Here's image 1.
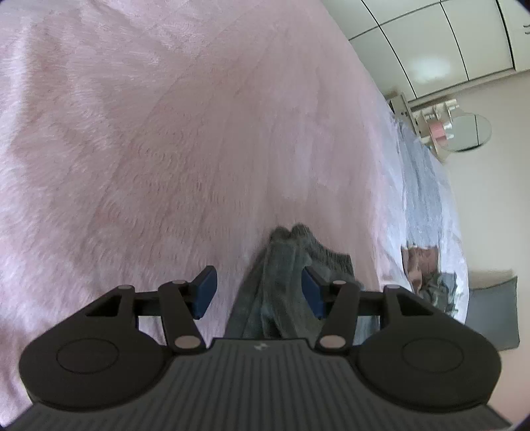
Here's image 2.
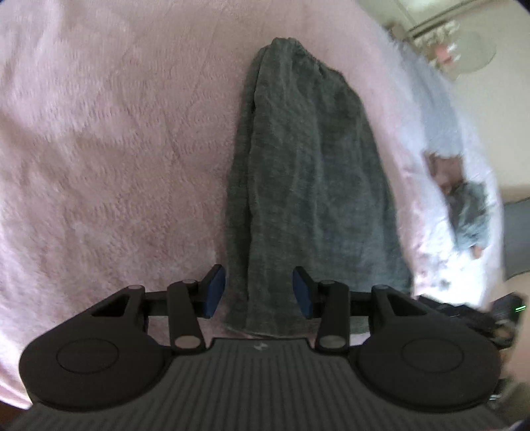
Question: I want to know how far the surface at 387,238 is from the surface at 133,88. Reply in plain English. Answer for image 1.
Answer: Straight line: 0.607 m.

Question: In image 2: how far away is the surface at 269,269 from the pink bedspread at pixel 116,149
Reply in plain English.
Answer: I'd say 0.136 m.

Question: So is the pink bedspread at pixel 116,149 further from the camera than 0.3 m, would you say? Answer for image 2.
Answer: No.

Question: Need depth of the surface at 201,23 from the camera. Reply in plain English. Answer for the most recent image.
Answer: The surface at 201,23 sits about 0.223 m away.

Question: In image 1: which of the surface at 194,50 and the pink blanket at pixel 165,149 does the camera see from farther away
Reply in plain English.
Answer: The surface at 194,50, by depth.

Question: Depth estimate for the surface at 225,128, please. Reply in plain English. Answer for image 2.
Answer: It's about 0.200 m away.

